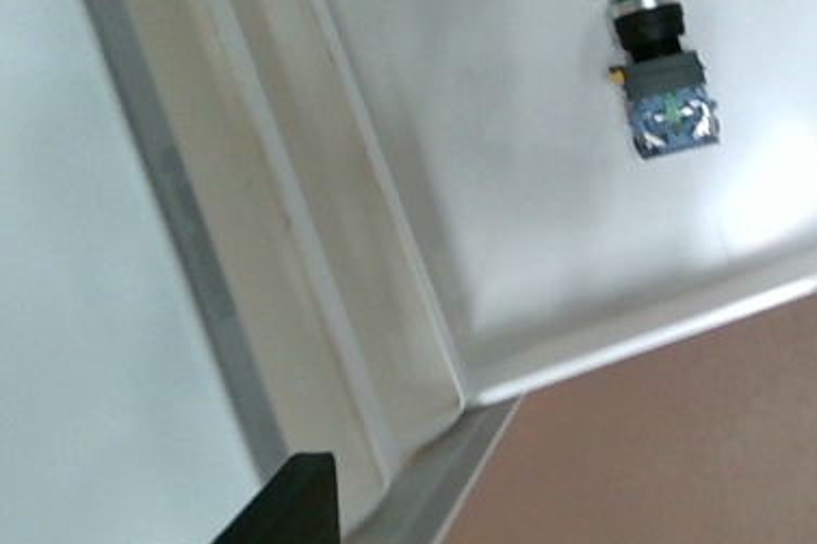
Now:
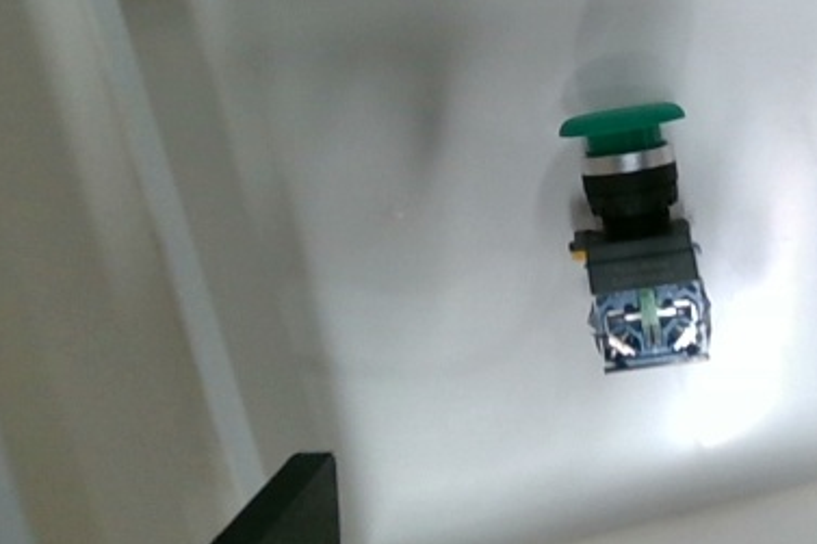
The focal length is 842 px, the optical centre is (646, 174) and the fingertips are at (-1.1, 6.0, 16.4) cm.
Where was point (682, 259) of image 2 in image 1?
[693, 70]
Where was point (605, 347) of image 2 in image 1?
[642, 143]
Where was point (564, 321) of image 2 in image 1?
[609, 136]
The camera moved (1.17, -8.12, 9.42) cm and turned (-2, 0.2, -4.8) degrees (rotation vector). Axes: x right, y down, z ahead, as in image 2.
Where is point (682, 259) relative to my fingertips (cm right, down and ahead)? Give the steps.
In image 1: (693, 70)
Lens distortion: small
Without the rotation = (693, 70) rotated by (2, -0.2, 4.8) degrees = (700, 44)
Disparity in y = 44 - 259 = -215 px
Pixels from centre = 44 - 174 = -130 px
Depth = (focal length · move down - pixels from centre · move ahead) / disparity = (842 · (-8.12) - (-130) · 9.42) / (-215) = (-6837.04 - (-1224.6)) / (-215) = -5612.44 / (-215) = 26.1 cm
Right of the camera = (x - centre x) · depth / focal length = (682 - 646) · 26.1 / 842 = 1.1 cm
Down from the camera = (y - centre y) · depth / focal length = (259 - 174) · 26.1 / 842 = 2.6 cm
Offset = (right, down, depth) - fingertips = (1.1, 2.6, 26.1) - (-1.1, 6.0, 16.4) = (2.2, -3.4, 9.7) cm
Is that point where the fingertips would close? no
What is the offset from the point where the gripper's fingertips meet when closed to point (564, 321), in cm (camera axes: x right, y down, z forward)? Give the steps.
In image 1: (609, 136)
Lens distortion: small
Without the rotation = (609, 136) rotated by (2, -0.2, 4.8) degrees = (611, 103)
Disparity in y = 103 - 321 = -218 px
Pixels from centre = 103 - 174 = -71 px
Depth = (focal length · move down - pixels from centre · move ahead) / disparity = (842 · (-8.12) - (-71) · 9.42) / (-218) = (-6837.04 - (-668.82)) / (-218) = -6168.22 / (-218) = 28.3 cm
Right of the camera = (x - centre x) · depth / focal length = (564 - 646) · 28.3 / 842 = -2.8 cm
Down from the camera = (y - centre y) · depth / focal length = (321 - 174) · 28.3 / 842 = 4.9 cm
Offset = (right, down, depth) - fingertips = (-2.8, 4.9, 28.3) - (-1.1, 6.0, 16.4) = (-1.7, -1.1, 11.9) cm
Is that point where the fingertips would close? no
